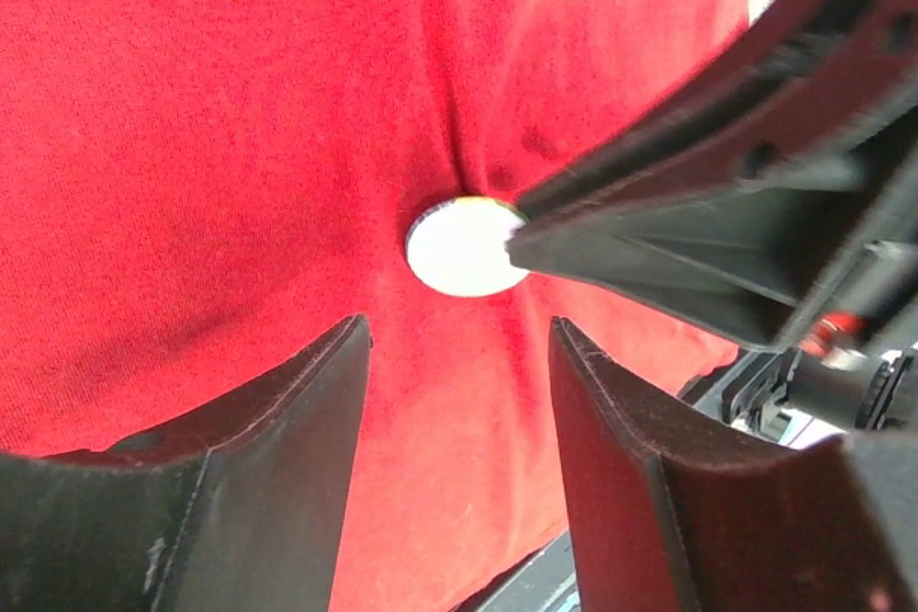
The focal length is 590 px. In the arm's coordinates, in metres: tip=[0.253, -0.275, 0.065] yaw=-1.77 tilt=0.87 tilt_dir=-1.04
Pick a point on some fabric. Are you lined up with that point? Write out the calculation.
Fabric: at (247, 76)
Going straight down, the gripper lands at: (360, 279)
Error right in the picture: about -0.028 m
Error up in the picture: about 0.062 m
Picture right, in the arm's axes = (cos(yaw), sin(yaw)) = (cos(-1.77), sin(-1.77)) = (-0.198, -0.980)
Picture up, in the arm's axes = (-sin(yaw), cos(yaw)) = (0.980, -0.198)
Move = error right * picture right + error up * picture up = -0.028 * (-0.198, -0.980) + 0.062 * (0.980, -0.198) = (0.066, 0.015) m
New position = tip + move = (0.253, -0.275) + (0.066, 0.015) = (0.319, -0.260) m
Length of the move = sqrt(0.066^2 + 0.015^2) = 0.068 m
Lined up (within 0.02 m)? 0.068 >= 0.02, so no
